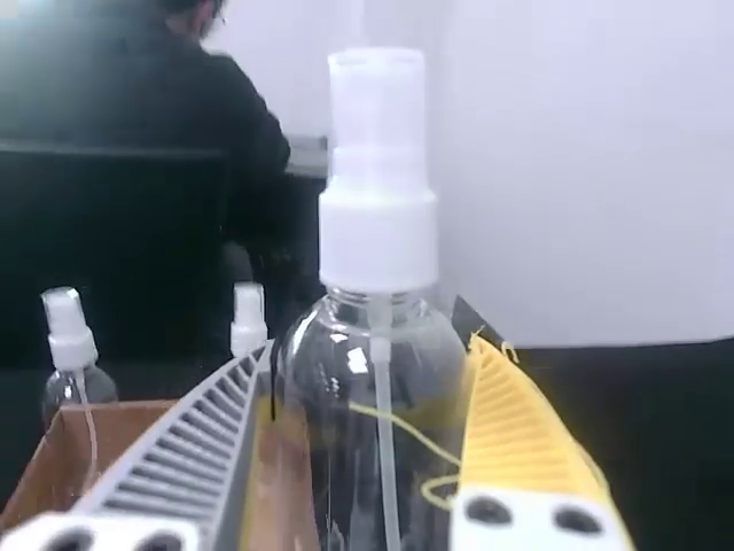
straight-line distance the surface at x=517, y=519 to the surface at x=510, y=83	121.8 cm
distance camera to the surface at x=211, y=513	8.0 cm
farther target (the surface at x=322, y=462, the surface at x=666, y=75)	The surface at x=666, y=75
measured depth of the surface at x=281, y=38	137.7 cm
